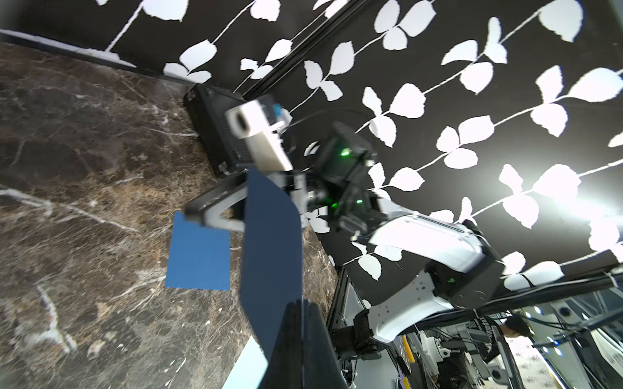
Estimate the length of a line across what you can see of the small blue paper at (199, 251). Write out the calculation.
True size ~ 11.0 cm
Edge pixels: (169, 249), (229, 253)
Size in pixels = sqrt((229 - 169)**2 + (253 - 249)**2) = 60 px
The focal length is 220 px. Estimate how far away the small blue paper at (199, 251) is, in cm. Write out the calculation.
Distance = focal length * true size / size in pixels = 220 * 11.0 / 60 = 40.3 cm
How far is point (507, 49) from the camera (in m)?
0.593
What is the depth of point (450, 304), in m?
0.368
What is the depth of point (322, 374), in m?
0.060
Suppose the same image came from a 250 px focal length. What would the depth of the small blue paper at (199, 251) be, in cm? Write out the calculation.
Distance = focal length * true size / size in pixels = 250 * 11.0 / 60 = 45.8 cm
